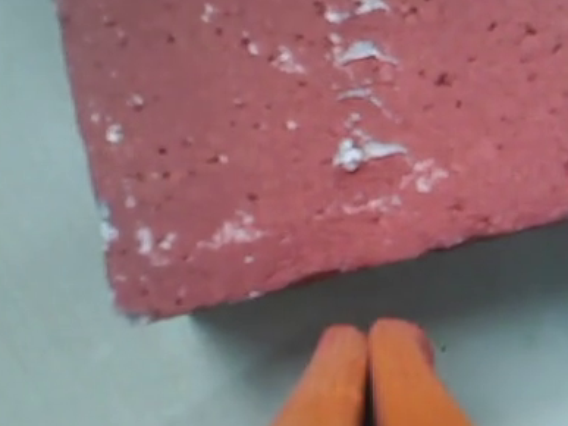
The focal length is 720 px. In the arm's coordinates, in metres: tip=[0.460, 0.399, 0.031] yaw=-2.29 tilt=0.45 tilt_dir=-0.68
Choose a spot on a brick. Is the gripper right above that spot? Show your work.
Brick: pixel (407, 72)
Where the gripper would land: (372, 349)
Offset right in the image ~ 0.005 m
Offset up in the image ~ 0.049 m
Image right, in the arm's axes = (cos(yaw), sin(yaw)) = (cos(-2.29), sin(-2.29)) = (-0.659, -0.752)
Image up, in the arm's axes = (-sin(yaw), cos(yaw)) = (0.752, -0.659)
Move = offset right * image right + offset up * image up = 0.005 * (-0.659, -0.752) + 0.049 * (0.752, -0.659) = (0.034, -0.036) m
Goal = tip + move = (0.460, 0.399) + (0.034, -0.036) = (0.494, 0.363) m
Distance to move = sqrt(0.034**2 + (-0.036)**2) = 0.050 m
Lined up (within 0.02 m)? 0.050 >= 0.02, so no
